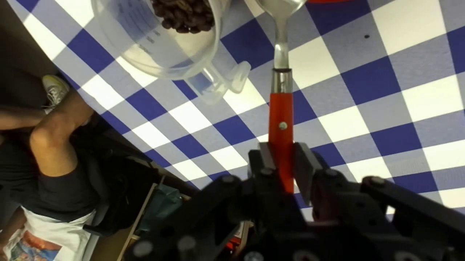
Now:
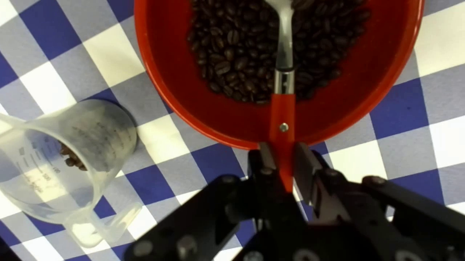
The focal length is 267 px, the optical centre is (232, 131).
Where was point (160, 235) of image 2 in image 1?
on the gripper
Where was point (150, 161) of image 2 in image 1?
[249, 15]
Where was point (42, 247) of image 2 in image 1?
[150, 131]
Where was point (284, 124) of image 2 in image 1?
moved
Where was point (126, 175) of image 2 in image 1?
[222, 39]
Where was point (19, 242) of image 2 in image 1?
[129, 128]
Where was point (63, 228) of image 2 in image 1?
[165, 110]
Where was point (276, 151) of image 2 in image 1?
on the gripper
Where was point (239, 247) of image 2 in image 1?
[353, 105]
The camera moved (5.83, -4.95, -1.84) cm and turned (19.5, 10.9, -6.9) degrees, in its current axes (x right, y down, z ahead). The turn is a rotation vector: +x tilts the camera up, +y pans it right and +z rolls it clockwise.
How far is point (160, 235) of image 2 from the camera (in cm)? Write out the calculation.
Match in image 1: it moves with the camera, so can't triangulate
Depth by eye ≈ 8.9 cm
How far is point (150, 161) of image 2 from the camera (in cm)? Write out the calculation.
Match in image 1: (249, 15)
Lens distortion: small
Without the rotation = (249, 15) rotated by (-19.5, -10.9, 6.9) degrees = (206, 112)
Shift in x = 206 - 150 = 56 px
Pixels from centre = 206 - 232 = -26 px
Depth = (focal length × move right - pixels from centre × move ahead) / shift = (267 × 5.83 - (-26) × (-1.84)) / 56 = (1556.61 - 47.84) / 56 = 1508.77 / 56 = 26.9 cm
